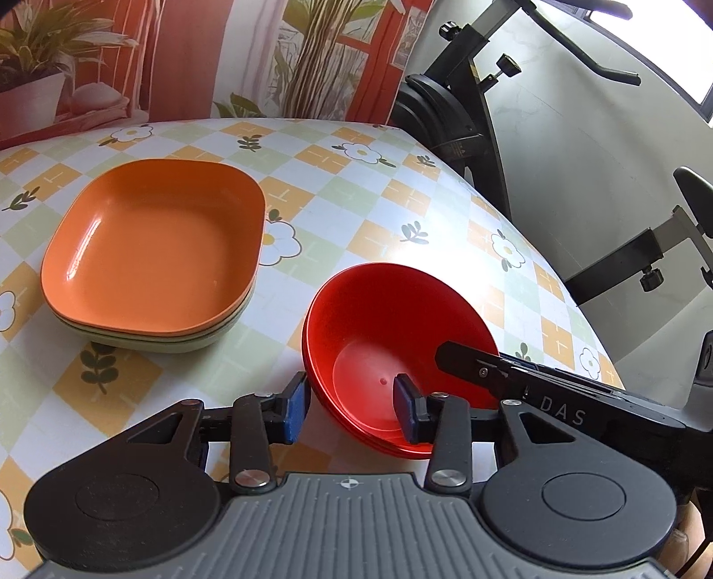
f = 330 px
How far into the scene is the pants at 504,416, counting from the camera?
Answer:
I can't tell, because I don't see any pants.
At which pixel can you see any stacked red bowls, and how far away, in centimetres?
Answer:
392,338, 21.0 centimetres
